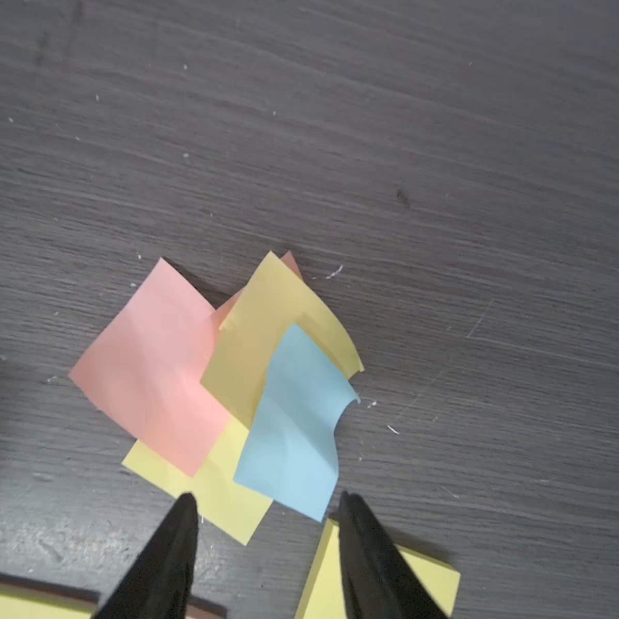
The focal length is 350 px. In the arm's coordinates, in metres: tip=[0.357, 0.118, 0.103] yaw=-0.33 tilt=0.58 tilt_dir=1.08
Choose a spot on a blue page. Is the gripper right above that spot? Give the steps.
Blue page: pixel (288, 462)
Where the gripper would land: (264, 452)
Error right in the picture ≈ 0.011 m
Error up in the picture ≈ -0.006 m
Picture right, in the arm's axes = (cos(yaw), sin(yaw)) = (cos(-0.33), sin(-0.33)) = (0.946, -0.324)
Picture up, in the arm's axes = (-sin(yaw), cos(yaw)) = (0.324, 0.946)
Move = error right × picture right + error up × picture up = 0.011 × (0.946, -0.324) + (-0.006) × (0.324, 0.946) = (0.008, -0.009) m
New position = tip + move = (0.357, 0.118) + (0.008, -0.009) = (0.365, 0.109) m
Length of the move = √(0.008² + (-0.009)²) = 0.012 m
Lined up (within 0.02 m)? 0.012 < 0.02, so yes
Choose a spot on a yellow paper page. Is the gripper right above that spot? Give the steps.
Yellow paper page: pixel (278, 302)
Where the gripper would land: (264, 452)
Error right in the picture ≈ 0.007 m
Error up in the picture ≈ 0.064 m
Picture right, in the arm's axes = (cos(yaw), sin(yaw)) = (cos(-0.33), sin(-0.33)) = (0.946, -0.324)
Picture up, in the arm's axes = (-sin(yaw), cos(yaw)) = (0.324, 0.946)
Move = error right × picture right + error up × picture up = 0.007 × (0.946, -0.324) + 0.064 × (0.324, 0.946) = (0.027, 0.058) m
New position = tip + move = (0.357, 0.118) + (0.027, 0.058) = (0.384, 0.176) m
Length of the move = √(0.027² + 0.058²) = 0.064 m
Lined up (within 0.02 m)? 0.064 ≥ 0.02, so no
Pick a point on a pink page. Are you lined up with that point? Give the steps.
Pink page: pixel (136, 372)
Where the gripper would land: (264, 452)
Error right in the picture ≈ -0.062 m
Error up in the picture ≈ 0.030 m
Picture right, in the arm's axes = (cos(yaw), sin(yaw)) = (cos(-0.33), sin(-0.33)) = (0.946, -0.324)
Picture up, in the arm's axes = (-sin(yaw), cos(yaw)) = (0.324, 0.946)
Move = error right × picture right + error up × picture up = -0.062 × (0.946, -0.324) + 0.030 × (0.324, 0.946) = (-0.049, 0.048) m
New position = tip + move = (0.357, 0.118) + (-0.049, 0.048) = (0.308, 0.166) m
Length of the move = √((-0.049)² + 0.048²) = 0.069 m
Lined up (within 0.02 m)? 0.069 ≥ 0.02, so no
